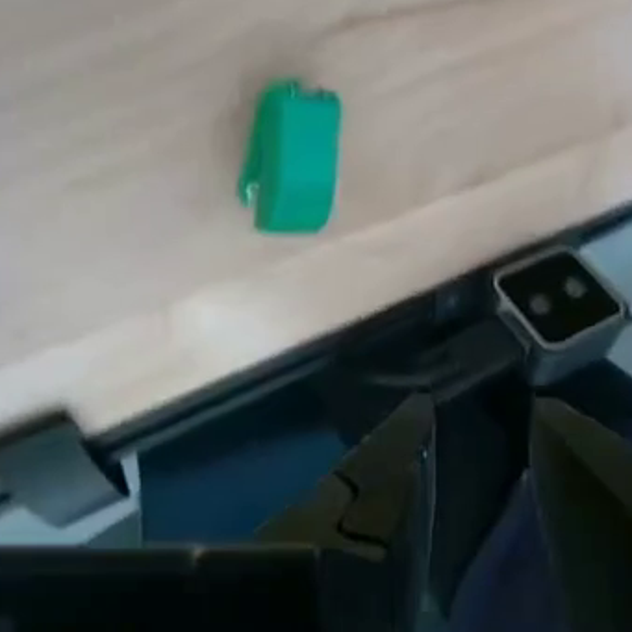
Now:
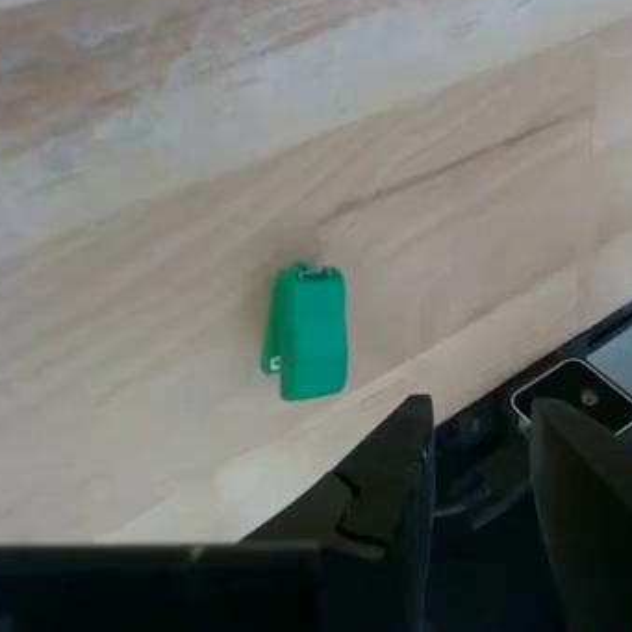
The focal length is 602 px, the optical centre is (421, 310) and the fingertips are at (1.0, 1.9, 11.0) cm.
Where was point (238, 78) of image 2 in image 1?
out of view
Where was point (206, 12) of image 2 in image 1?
out of view
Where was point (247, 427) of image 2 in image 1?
[215, 257]
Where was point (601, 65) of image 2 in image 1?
out of view
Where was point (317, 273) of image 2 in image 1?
[312, 94]
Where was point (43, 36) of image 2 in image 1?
out of view
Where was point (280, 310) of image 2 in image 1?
[265, 130]
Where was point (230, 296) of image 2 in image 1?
[215, 99]
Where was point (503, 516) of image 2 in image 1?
[467, 393]
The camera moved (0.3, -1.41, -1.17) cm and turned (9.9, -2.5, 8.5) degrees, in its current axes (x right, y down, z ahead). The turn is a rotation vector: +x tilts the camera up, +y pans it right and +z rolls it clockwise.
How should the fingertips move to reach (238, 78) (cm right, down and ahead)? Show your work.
Match in image 1: out of view, so can't triangulate
Depth by eye ≈ 14.8 cm
Right of the camera = (x − centre x) × depth ÷ focal length = (238 − 421) × 14.8 ÷ 602 = -4.5 cm
Down from the camera = (y − centre y) × depth ÷ focal length = (78 − 310) × 14.8 ÷ 602 = -5.7 cm
From the fingertips = (right, down, depth) − fingertips = (-4.5, -5.7, 14.8) − (1.0, 1.9, 11.0) = (-5.5, -7.6, 3.8) cm
Between the fingers? no
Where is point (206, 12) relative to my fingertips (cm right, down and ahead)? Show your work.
Match in image 1: out of view, so can't triangulate
Depth by eye ≈ 13.7 cm
Right of the camera ≈ -5.0 cm
Down from the camera ≈ -6.9 cm
From the fingertips = (right, down, depth) − fingertips = (-5.0, -6.9, 13.7) − (1.0, 1.9, 11.0) = (-6.0, -8.8, 2.7) cm
Between the fingers? no
